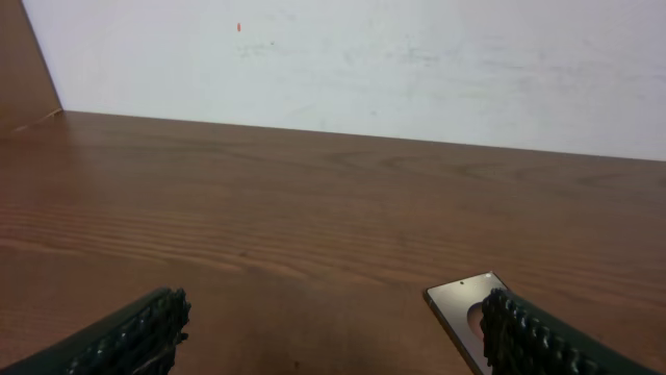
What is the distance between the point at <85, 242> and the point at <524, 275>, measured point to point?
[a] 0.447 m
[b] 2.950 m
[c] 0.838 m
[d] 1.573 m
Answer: a
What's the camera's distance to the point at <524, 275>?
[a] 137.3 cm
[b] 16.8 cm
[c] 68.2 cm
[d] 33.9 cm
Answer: d
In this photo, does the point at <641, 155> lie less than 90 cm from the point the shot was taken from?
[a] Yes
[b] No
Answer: a
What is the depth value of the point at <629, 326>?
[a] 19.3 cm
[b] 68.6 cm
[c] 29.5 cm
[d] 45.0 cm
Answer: c
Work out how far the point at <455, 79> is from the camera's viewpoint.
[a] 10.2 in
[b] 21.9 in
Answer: b
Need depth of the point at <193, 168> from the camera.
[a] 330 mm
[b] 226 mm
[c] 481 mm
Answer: c
